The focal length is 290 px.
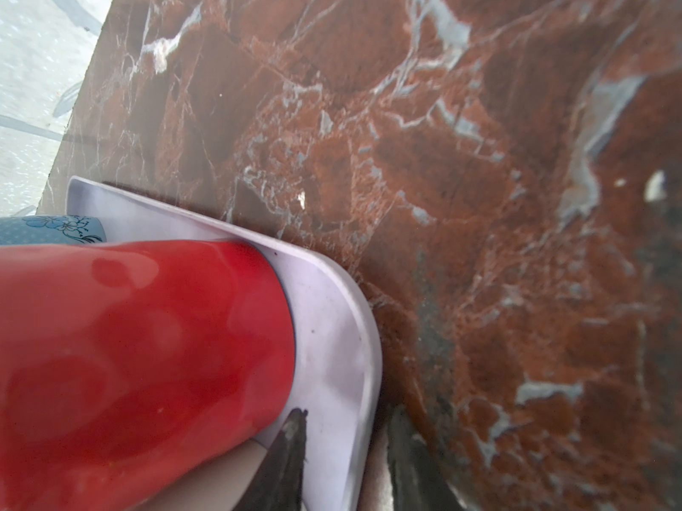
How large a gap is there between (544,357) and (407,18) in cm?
10.0

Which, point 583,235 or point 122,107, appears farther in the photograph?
point 122,107

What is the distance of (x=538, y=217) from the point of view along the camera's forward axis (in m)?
0.072

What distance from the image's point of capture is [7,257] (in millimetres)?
75

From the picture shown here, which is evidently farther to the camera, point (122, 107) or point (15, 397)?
point (122, 107)

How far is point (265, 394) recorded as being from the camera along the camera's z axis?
4.37 inches

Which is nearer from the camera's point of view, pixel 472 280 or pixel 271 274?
pixel 472 280

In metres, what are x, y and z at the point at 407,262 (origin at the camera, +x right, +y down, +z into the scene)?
(0.021, 0.002, 0.093)

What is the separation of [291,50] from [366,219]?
78 millimetres

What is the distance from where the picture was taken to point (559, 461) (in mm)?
70

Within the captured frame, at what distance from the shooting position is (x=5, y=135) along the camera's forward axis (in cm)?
39.5

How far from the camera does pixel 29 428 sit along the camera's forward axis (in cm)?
6.3

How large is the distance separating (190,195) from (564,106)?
0.181m

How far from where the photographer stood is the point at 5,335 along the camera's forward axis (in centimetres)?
6.4

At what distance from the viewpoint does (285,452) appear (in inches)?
2.86

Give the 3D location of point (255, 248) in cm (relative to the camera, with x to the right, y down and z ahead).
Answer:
(-3.9, -0.3, 13.1)

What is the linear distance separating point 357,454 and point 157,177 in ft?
0.679

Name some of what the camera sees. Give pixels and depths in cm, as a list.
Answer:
- red mug [122, 345]: 7.7 cm
